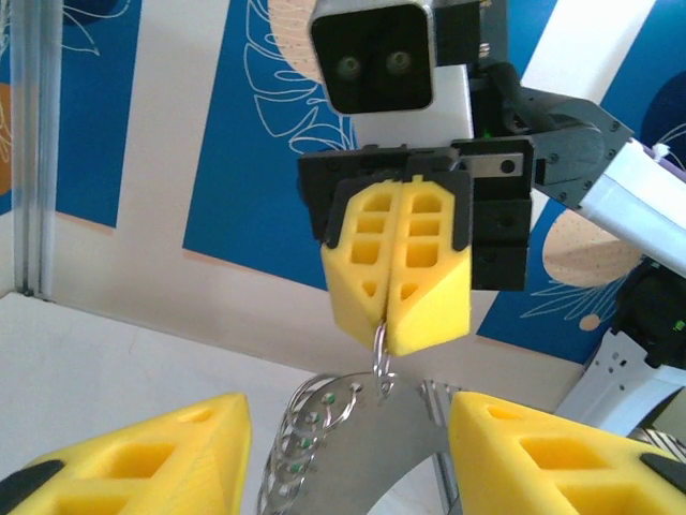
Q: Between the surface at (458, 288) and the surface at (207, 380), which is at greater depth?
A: Probably the surface at (207, 380).
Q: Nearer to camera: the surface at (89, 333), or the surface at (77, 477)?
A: The surface at (77, 477) is in front.
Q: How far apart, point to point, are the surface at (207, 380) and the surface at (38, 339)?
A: Best guess: 24.6 centimeters.
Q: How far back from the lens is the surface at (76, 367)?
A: 58.0 centimeters.
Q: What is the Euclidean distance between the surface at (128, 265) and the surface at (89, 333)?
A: Best guess: 12.9 centimeters.
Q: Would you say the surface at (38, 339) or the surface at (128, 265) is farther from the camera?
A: The surface at (128, 265) is further away.
